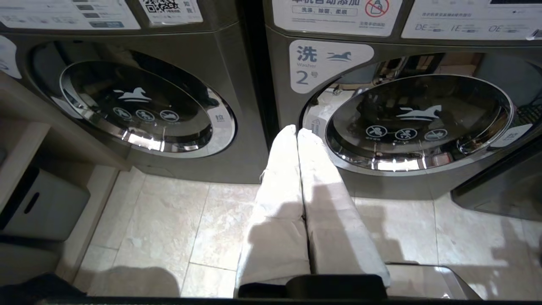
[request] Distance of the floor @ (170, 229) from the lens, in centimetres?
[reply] Estimated at 123.3 cm.
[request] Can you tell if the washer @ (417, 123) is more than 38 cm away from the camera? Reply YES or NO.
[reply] YES
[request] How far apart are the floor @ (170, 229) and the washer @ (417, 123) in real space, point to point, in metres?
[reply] Estimated: 1.058 m.
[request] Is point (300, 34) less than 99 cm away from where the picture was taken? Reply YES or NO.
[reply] YES
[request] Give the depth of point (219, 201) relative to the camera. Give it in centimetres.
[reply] It's 126.2 cm away.
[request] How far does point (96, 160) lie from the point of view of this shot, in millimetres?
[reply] 1306 mm.
